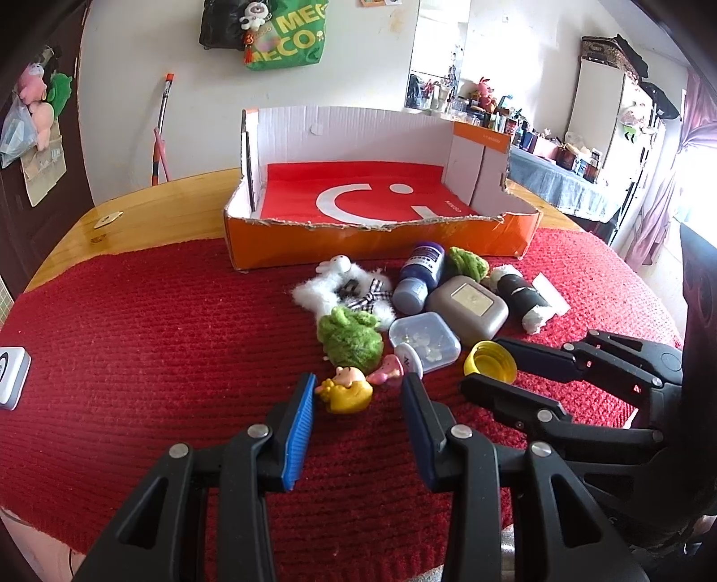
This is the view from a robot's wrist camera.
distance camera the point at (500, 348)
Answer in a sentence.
From where the picture was taken, the point at (500, 348) is about 14.0 cm away.
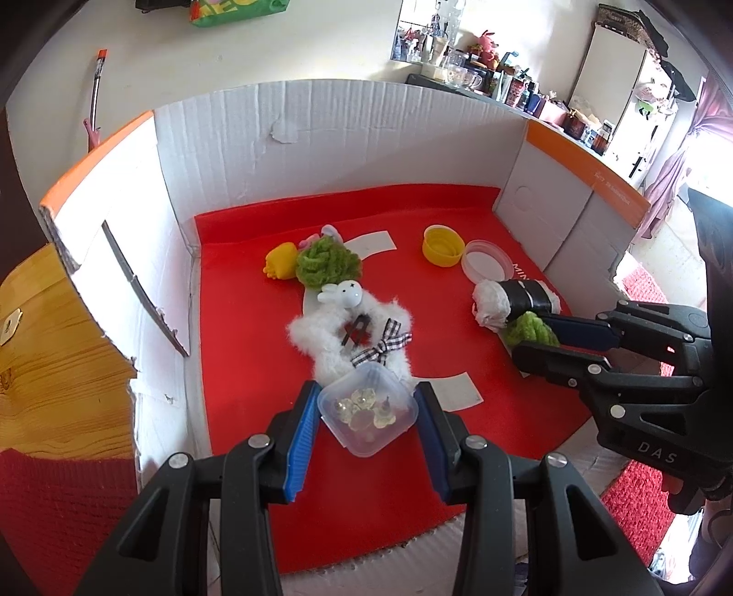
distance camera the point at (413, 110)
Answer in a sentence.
From where the picture was taken, the point at (413, 110) is about 15.2 cm away.
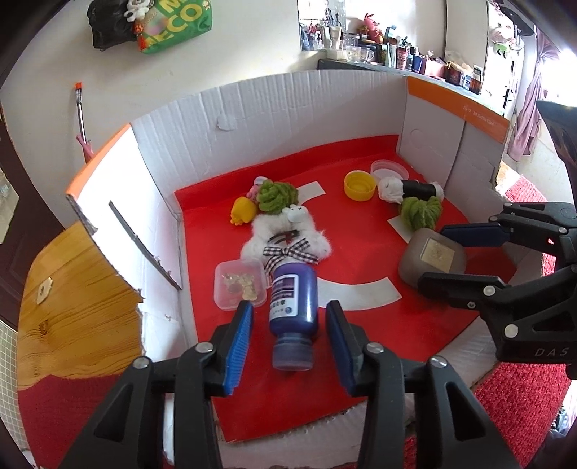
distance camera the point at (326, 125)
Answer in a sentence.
From where the picture was taken, the point at (326, 125) is about 19.2 cm away.
